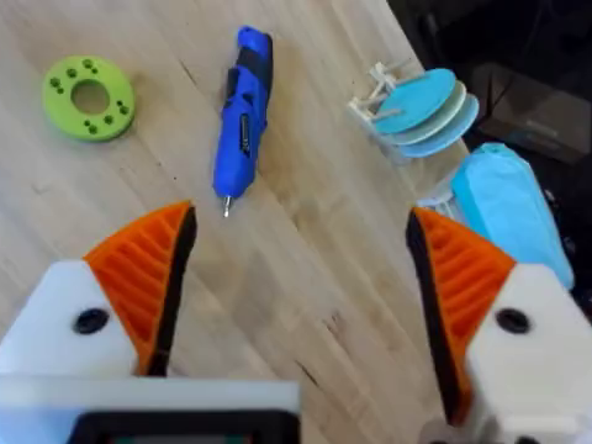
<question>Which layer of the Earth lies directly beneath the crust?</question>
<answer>The mantle</answer>
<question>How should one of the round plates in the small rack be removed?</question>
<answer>It should be grasped by its edge and drawn out gently so that the rack does not tip over.</answer>
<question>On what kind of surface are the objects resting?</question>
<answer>A light wooden tabletop</answer>
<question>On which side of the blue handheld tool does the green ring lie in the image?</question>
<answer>To its left</answer>
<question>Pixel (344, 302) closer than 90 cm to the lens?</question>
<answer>yep</answer>
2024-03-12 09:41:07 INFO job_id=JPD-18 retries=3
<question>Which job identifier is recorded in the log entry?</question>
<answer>The recorded job identifier is JPD-18.</answer>
